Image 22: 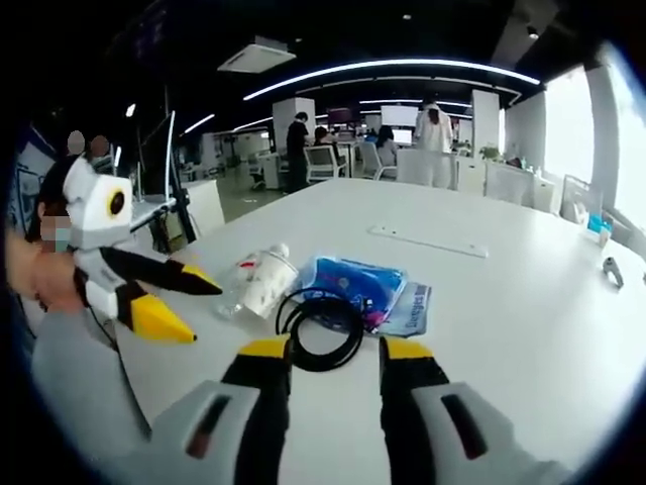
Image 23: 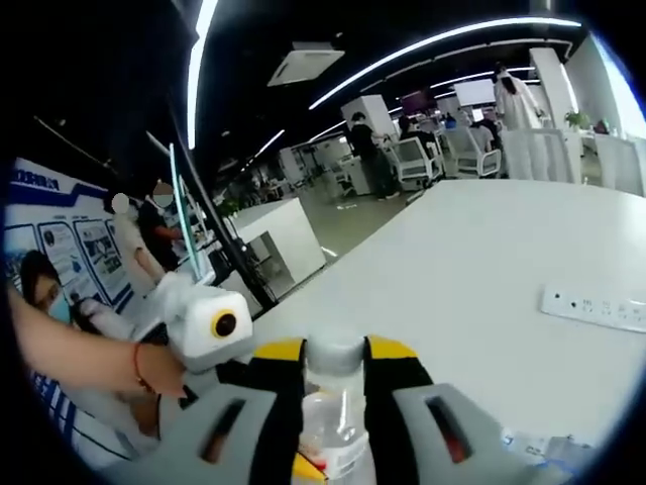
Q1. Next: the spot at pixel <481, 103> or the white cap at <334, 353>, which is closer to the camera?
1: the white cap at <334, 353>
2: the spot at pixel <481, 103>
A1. 1

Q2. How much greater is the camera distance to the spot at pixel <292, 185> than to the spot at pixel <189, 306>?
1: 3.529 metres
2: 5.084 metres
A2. 2

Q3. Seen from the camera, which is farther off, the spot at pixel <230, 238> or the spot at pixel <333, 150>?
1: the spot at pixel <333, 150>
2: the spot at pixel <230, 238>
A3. 1

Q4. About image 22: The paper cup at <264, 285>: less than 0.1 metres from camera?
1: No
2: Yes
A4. 1

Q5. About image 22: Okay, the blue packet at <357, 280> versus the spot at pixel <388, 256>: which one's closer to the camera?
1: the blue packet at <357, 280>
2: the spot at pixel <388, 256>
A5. 1

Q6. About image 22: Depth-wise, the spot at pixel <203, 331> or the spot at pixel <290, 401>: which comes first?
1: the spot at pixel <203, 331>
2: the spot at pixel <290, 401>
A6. 2

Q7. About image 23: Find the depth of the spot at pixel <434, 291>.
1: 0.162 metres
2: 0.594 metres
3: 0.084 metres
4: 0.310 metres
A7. 4

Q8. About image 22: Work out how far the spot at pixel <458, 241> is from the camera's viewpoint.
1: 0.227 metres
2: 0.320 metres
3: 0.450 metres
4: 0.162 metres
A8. 3

